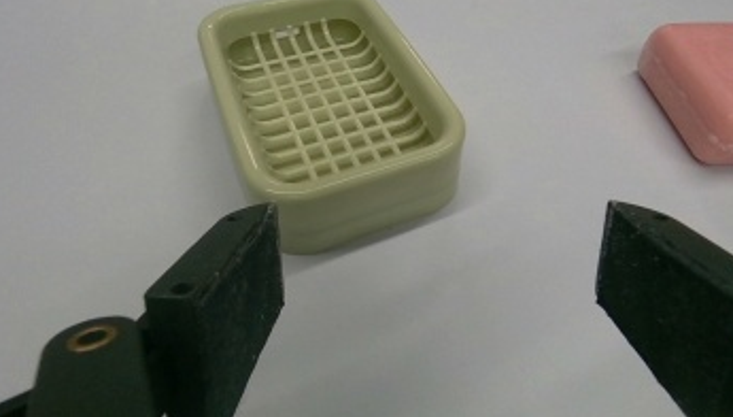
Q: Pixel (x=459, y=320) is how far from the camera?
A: 160 mm
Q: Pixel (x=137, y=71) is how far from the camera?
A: 239 mm
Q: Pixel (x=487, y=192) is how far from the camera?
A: 193 mm
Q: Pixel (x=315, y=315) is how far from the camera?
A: 161 mm
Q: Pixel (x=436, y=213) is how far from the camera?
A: 186 mm
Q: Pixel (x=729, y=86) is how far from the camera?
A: 193 mm
